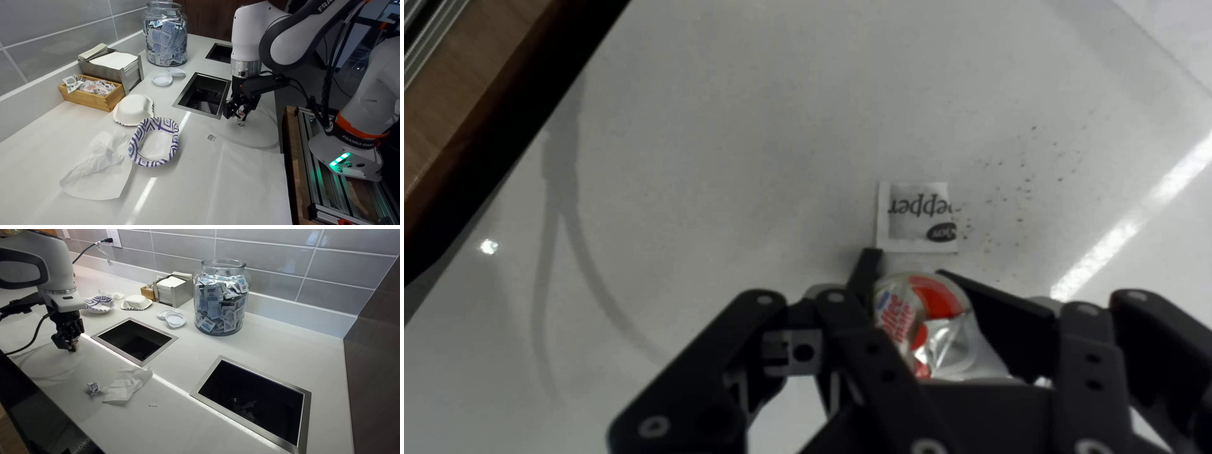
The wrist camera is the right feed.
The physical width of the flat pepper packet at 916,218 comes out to 2.8 cm.
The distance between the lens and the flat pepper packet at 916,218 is 16.7 cm.
